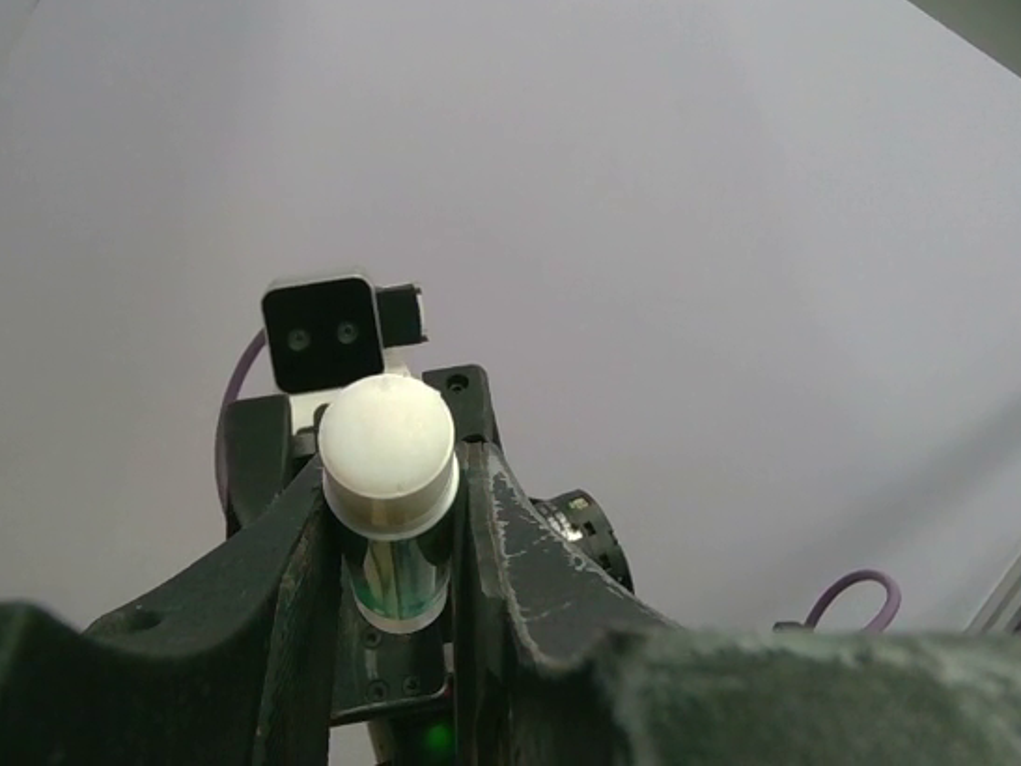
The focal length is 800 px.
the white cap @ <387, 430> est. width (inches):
0.7
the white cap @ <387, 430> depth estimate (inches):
4.2
